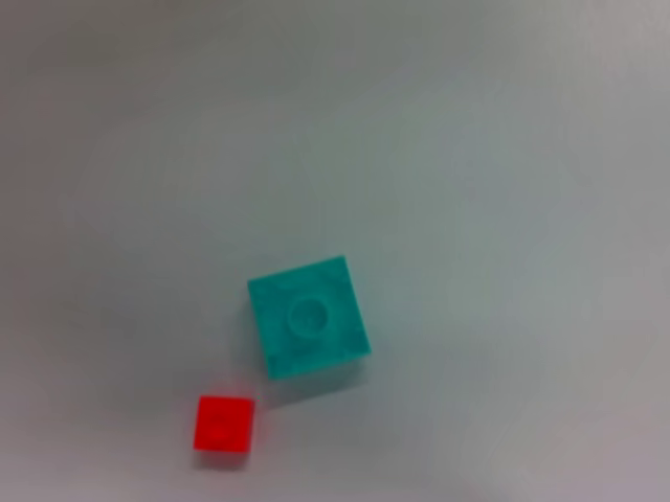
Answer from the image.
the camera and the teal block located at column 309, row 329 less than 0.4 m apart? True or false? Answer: true
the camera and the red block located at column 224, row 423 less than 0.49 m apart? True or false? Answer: true
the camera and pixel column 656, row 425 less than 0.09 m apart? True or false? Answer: false
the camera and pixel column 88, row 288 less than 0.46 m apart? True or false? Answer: true
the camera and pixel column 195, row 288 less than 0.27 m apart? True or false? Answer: true
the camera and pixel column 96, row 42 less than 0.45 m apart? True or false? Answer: true
